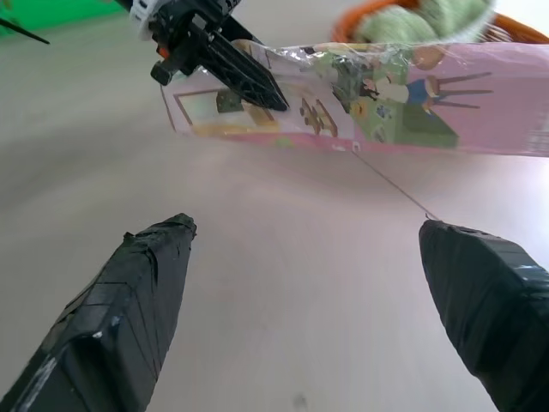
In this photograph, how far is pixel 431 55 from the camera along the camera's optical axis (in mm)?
211

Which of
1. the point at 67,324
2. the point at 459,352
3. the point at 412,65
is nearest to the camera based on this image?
the point at 67,324

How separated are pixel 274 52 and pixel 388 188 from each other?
0.155 m

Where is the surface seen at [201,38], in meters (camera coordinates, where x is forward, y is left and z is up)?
(0.226, 0.046, 0.113)

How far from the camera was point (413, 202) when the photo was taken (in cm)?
30.0

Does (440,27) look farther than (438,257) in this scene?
Yes

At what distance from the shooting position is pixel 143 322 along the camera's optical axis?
0.068 m

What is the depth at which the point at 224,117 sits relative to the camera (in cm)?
29.6

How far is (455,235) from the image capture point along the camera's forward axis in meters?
0.084

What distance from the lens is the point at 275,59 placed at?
24.6 centimetres

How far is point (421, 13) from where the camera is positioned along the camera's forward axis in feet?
1.186

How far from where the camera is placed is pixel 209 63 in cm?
23.5

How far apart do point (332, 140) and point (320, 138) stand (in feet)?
0.034

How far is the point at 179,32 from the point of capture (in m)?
0.224

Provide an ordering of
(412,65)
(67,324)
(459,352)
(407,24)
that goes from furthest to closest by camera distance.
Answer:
(407,24) > (412,65) > (459,352) > (67,324)

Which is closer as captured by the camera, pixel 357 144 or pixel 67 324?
pixel 67 324

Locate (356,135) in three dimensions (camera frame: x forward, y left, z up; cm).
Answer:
(26.2, -6.7, 5.5)

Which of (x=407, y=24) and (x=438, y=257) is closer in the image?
(x=438, y=257)

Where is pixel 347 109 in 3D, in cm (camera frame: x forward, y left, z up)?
(24.7, -5.7, 7.1)

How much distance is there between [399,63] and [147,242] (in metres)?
0.203

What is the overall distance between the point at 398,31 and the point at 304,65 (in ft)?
0.565

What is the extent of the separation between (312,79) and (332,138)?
53 mm
